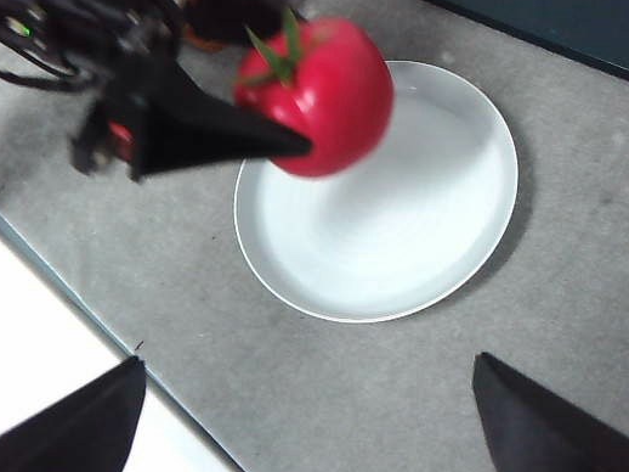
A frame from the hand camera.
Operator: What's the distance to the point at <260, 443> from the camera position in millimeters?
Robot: About 332 millimetres.
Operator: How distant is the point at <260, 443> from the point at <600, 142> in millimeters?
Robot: About 273 millimetres.
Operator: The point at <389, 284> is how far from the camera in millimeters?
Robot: About 339 millimetres.
